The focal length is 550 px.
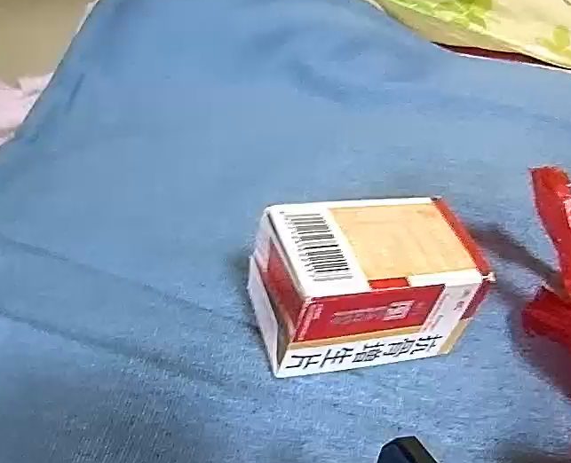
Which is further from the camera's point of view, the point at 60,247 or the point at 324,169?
the point at 324,169

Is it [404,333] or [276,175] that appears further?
[276,175]

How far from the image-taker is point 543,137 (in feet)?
1.249

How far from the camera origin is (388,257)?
0.622 feet

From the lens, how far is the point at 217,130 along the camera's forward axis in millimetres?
368

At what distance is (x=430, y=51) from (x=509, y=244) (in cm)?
32.0

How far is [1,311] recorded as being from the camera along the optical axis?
217 millimetres

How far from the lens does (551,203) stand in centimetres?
20.0

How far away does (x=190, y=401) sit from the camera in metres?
0.186

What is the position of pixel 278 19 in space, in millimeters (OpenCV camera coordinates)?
(2, -192, 472)

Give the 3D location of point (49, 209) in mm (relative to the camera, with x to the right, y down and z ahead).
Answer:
(-132, -14, 288)

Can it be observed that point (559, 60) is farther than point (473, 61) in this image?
Yes

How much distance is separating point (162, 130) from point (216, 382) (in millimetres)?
222

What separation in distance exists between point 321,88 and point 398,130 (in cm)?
8.8

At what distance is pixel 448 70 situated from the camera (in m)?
0.495

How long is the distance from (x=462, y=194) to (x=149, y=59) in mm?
278

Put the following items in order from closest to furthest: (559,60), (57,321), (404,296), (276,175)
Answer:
1. (404,296)
2. (57,321)
3. (276,175)
4. (559,60)

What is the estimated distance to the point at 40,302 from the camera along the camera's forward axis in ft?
0.734

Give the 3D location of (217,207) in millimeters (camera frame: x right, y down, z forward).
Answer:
(-36, -12, 290)

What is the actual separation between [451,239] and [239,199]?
130 millimetres

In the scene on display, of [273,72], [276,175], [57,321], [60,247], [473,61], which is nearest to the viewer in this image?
[57,321]

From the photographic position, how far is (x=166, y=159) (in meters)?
0.334

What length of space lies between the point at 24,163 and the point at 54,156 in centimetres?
2.1
